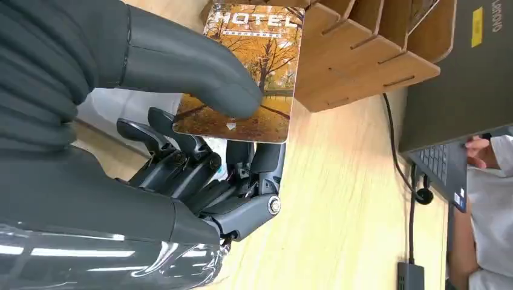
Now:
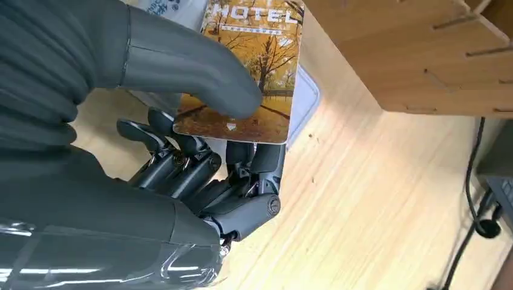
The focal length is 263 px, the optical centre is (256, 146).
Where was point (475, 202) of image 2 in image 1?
[407, 176]
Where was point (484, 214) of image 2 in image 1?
[417, 184]
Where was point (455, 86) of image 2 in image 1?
[354, 75]
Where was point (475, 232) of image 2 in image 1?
[415, 201]
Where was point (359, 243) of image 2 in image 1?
[327, 232]
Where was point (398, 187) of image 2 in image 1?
[343, 175]
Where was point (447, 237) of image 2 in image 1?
[397, 211]
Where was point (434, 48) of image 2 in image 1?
[330, 49]
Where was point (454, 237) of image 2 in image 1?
[402, 210]
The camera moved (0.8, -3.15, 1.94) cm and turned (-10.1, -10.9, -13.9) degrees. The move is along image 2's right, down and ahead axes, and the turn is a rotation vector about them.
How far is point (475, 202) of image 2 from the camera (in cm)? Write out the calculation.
Match in image 1: (407, 176)
Lens distortion: small
Without the rotation = (407, 176) rotated by (10.1, 10.9, 13.9) degrees = (471, 177)
Disparity in y = 177 − 202 = -25 px
Pixels from centre = 177 − 146 = 31 px
Depth = (focal length × move down − pixels from centre × move ahead) ÷ disparity = (263 × (-3.15) − 31 × 1.94) ÷ (-25) = (-828.45 − 60.14) ÷ (-25) = -888.59 ÷ (-25) = 35.5 cm
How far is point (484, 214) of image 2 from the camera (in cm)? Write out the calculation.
Match in image 1: (417, 184)
Lens distortion: small
Without the rotation = (417, 184) rotated by (10.1, 10.9, 13.9) degrees = (479, 188)
Disparity in y = 188 − 214 = -26 px
Pixels from centre = 188 − 146 = 42 px
Depth = (focal length × move down − pixels from centre × move ahead) ÷ disparity = (263 × (-3.15) − 42 × 1.94) ÷ (-26) = (-828.45 − 81.48) ÷ (-26) = -909.93 ÷ (-26) = 35.0 cm
